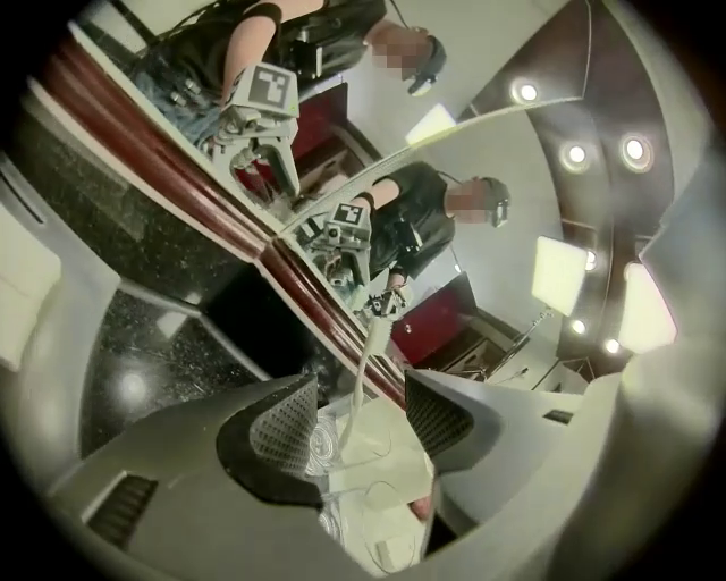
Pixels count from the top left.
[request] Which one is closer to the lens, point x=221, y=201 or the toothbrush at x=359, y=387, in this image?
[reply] Point x=221, y=201
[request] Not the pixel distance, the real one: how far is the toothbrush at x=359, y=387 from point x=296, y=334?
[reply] 83 mm
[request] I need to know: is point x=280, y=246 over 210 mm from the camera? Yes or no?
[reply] No
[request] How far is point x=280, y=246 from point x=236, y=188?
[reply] 61 mm
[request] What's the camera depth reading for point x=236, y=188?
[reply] 97 mm
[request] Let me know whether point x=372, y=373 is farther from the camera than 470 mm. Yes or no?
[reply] No
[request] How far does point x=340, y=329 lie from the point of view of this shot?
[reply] 178 mm
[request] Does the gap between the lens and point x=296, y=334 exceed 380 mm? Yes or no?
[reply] No
